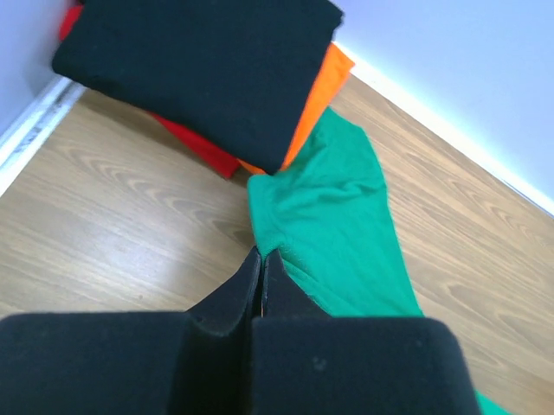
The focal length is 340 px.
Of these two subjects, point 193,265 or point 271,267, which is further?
point 193,265

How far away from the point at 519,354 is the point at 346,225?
1.213 feet

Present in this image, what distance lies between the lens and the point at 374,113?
52.4 centimetres

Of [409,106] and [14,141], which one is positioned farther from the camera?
[409,106]

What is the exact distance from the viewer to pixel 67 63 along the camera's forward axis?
308 mm

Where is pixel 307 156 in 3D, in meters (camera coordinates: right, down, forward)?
(0.037, -0.073, 0.443)

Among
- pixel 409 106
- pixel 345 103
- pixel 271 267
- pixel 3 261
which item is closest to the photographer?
pixel 271 267

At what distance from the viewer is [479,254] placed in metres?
0.544

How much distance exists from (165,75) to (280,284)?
0.291 meters

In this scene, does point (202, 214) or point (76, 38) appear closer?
point (76, 38)

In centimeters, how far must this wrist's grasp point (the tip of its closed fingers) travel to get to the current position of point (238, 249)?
25.3

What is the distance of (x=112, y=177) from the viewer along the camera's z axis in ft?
1.188

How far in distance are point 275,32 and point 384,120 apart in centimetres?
23.7

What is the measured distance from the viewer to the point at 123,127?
37.7 centimetres

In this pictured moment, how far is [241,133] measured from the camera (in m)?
0.341

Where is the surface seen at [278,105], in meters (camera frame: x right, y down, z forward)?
(-0.001, -0.115, 0.365)

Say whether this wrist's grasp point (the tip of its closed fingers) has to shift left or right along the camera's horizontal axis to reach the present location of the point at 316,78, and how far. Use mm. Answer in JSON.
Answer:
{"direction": "right", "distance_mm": 50}

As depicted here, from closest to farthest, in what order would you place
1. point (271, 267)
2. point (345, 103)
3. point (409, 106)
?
1. point (271, 267)
2. point (345, 103)
3. point (409, 106)

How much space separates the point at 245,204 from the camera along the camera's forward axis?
413mm

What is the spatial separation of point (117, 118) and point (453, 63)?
1.505ft

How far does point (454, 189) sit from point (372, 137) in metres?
0.170

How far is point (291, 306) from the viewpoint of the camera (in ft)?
0.270

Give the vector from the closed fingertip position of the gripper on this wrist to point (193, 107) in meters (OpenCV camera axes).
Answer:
(-0.077, -0.119, 0.178)

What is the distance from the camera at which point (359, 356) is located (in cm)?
3.1

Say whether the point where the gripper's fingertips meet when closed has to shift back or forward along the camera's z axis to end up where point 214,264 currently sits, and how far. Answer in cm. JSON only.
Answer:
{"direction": "forward", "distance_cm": 23.4}

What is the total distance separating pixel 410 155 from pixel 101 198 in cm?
44.0

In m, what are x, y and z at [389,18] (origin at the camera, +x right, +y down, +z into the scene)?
(0.153, -0.268, 0.465)
